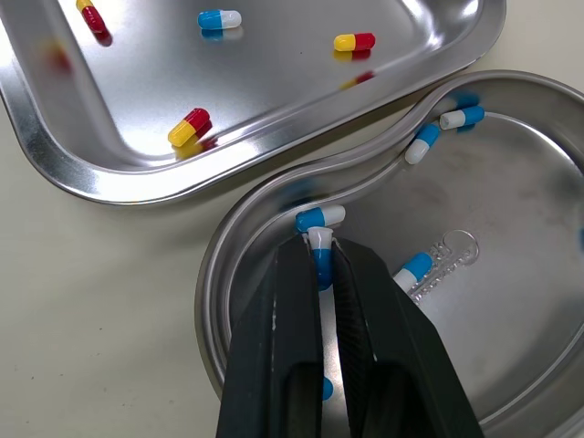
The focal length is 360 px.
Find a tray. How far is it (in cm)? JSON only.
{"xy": [94, 118], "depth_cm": 15.1}
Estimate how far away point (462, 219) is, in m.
0.15
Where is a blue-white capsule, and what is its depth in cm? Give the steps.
Position in the image: (215, 18)
Opposite edges: (198, 20), (241, 20)
Span in the image = 241 - 198 = 43 px
Real span ~ 2.0 cm
Distance from the camera = focal length * real span / span in the image = 360 * 2.0 / 43 = 16.7 cm
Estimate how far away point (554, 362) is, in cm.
12.8
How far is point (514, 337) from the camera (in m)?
0.13
